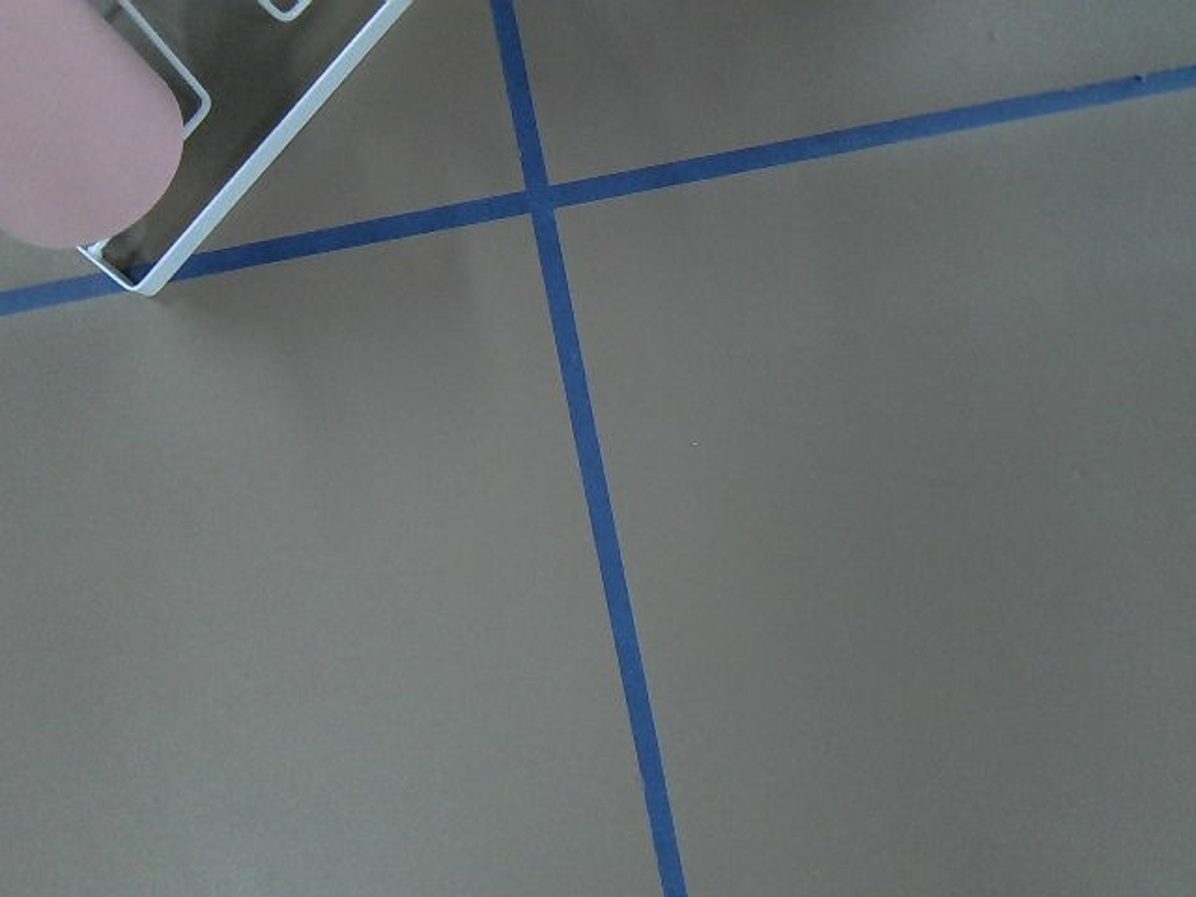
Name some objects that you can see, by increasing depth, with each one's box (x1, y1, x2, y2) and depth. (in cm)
1. pink cup: [0, 0, 183, 247], 27.3 cm
2. white wire rack: [78, 0, 411, 295], 36.7 cm

